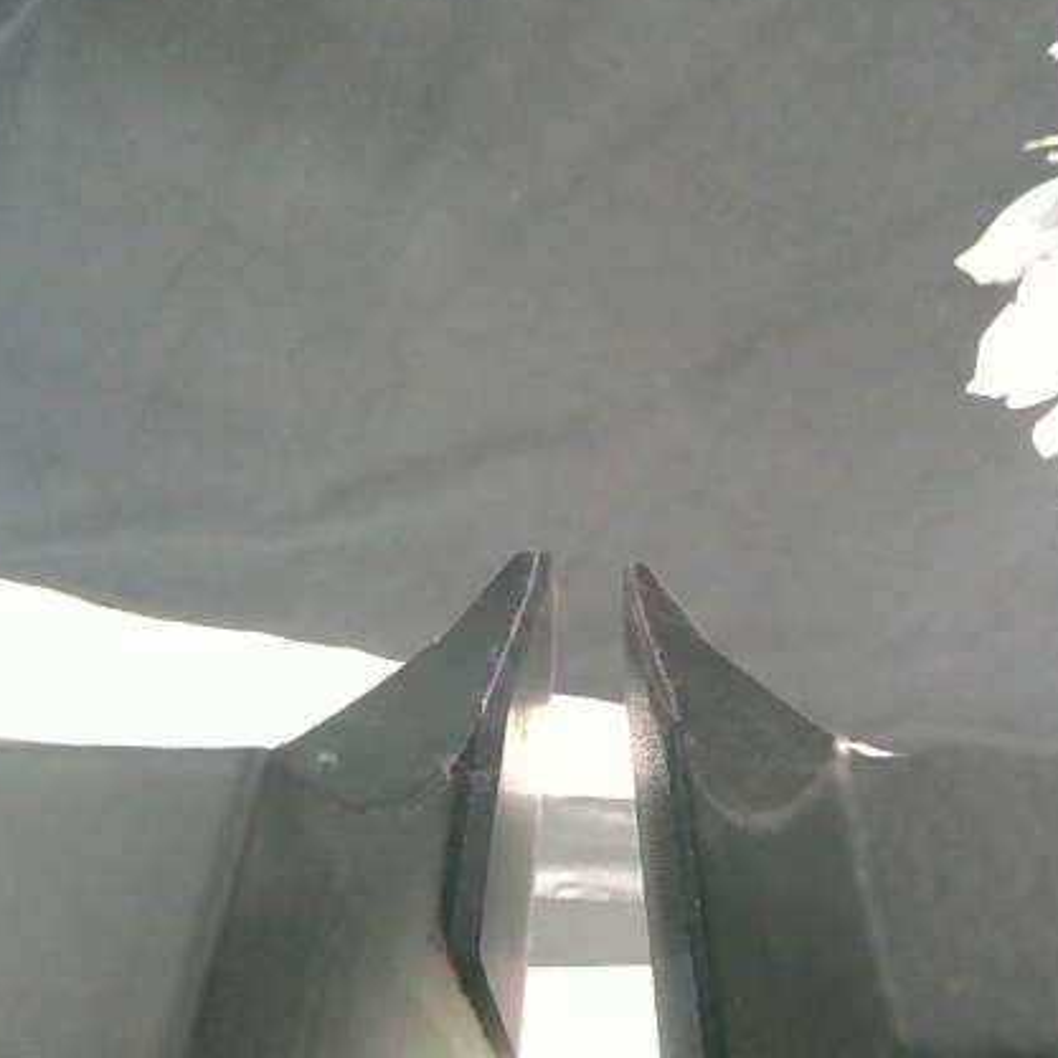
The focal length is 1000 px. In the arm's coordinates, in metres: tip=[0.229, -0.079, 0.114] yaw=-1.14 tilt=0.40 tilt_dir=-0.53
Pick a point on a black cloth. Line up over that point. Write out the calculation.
Black cloth: pixel (313, 227)
Where the gripper would land: (444, 288)
Gap right in the picture ≈ -0.026 m
Gap up in the picture ≈ 0.018 m
Picture right, in the arm's axes = (cos(yaw), sin(yaw)) = (cos(-1.14), sin(-1.14)) = (0.418, -0.909)
Picture up, in the arm's axes = (-sin(yaw), cos(yaw)) = (0.909, 0.418)
Move = gap right × picture right + gap up × picture up = -0.026 × (0.418, -0.909) + 0.018 × (0.909, 0.418) = (0.005, 0.031) m
Goal = tip + move = (0.229, -0.079) + (0.005, 0.031) = (0.234, -0.048) m
Length of the move = √(0.005² + 0.031²) = 0.031 m
Lined up before the move (within 0.02 m)? 0.031 ≥ 0.02, so no
